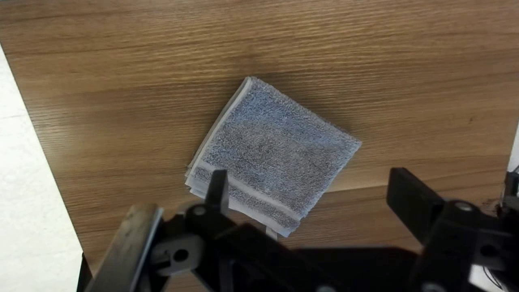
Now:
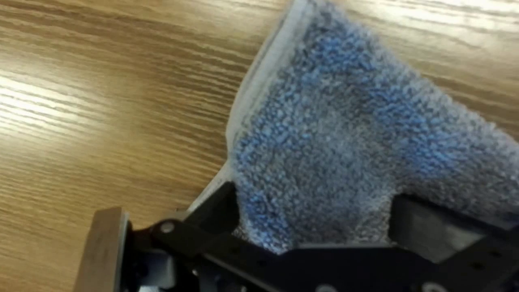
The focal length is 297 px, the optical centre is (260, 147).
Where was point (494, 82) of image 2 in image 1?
[431, 58]
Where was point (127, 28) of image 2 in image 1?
[293, 79]
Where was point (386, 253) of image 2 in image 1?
on the gripper
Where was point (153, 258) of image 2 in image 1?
on the gripper
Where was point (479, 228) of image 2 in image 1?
on the gripper
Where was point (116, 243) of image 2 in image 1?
on the gripper
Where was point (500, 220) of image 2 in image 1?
on the gripper
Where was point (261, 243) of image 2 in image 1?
on the gripper
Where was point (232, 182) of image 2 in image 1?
on the gripper
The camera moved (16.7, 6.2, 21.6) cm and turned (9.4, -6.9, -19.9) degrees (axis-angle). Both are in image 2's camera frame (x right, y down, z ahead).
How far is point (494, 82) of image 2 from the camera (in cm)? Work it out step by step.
Same point in image 1: (431, 58)
Lens distortion: small
Without the rotation = (431, 58) rotated by (-9.4, 6.9, 19.9) degrees = (491, 176)
Disparity in y = 176 - 82 = 94 px
Pixels from centre = 176 - 147 = 29 px
Depth = (focal length * move down - pixels from centre * move ahead) / disparity = (297 * 6.2 - 29 * 21.6) / 94 = (1841.4 - 626.4) / 94 = 1215 / 94 = 12.9 cm
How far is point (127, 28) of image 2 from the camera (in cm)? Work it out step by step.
Same point in image 1: (293, 79)
Lens distortion: small
Without the rotation = (293, 79) rotated by (-9.4, 6.9, 19.9) degrees = (341, 148)
Disparity in x = 341 - 127 = 214 px
Pixels from centre = 341 - 260 = 81 px
Depth = (focal length * move right - pixels from centre * move ahead) / disparity = (297 * 16.7 - 81 * 21.6) / 214 = (4959.9 - 1749.6) / 214 = 3210.3 / 214 = 15.0 cm
